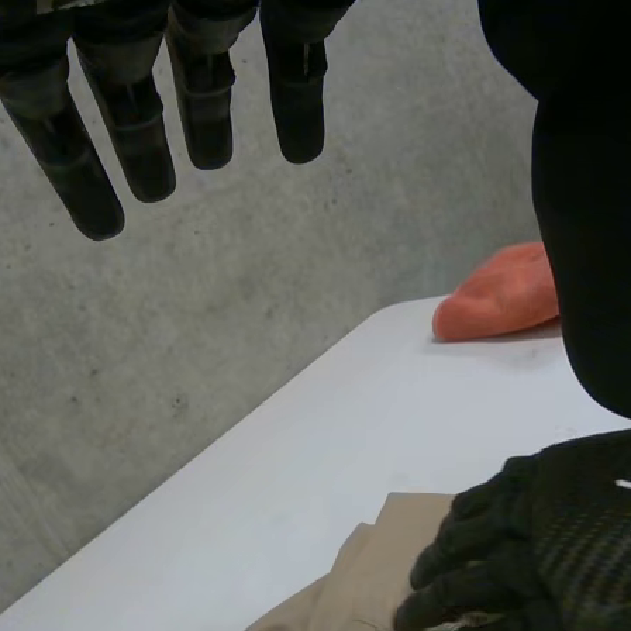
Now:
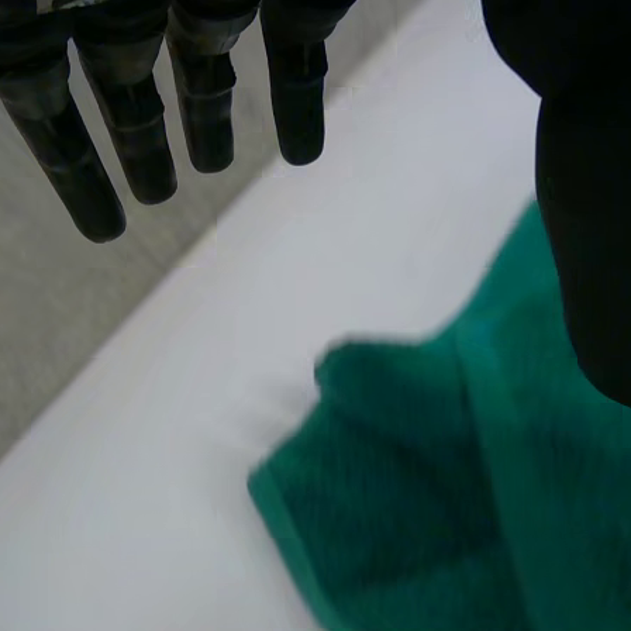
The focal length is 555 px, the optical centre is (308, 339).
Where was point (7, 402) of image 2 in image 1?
out of view
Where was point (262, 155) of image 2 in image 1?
[183, 453]
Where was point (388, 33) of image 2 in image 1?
[316, 355]
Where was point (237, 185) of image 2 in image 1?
[152, 479]
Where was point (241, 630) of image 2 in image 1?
out of view
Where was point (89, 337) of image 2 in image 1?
out of view
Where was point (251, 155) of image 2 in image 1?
[172, 452]
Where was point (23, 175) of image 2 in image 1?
out of view
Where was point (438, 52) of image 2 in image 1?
[347, 408]
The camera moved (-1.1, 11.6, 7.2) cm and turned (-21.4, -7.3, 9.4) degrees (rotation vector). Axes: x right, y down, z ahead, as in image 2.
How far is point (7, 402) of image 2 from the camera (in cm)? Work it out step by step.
Same point in image 1: out of view, so can't triangulate
Estimated depth ≈ 55.5 cm
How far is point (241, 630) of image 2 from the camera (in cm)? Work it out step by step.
Same point in image 1: out of view, so can't triangulate
Estimated depth ≈ 21.4 cm
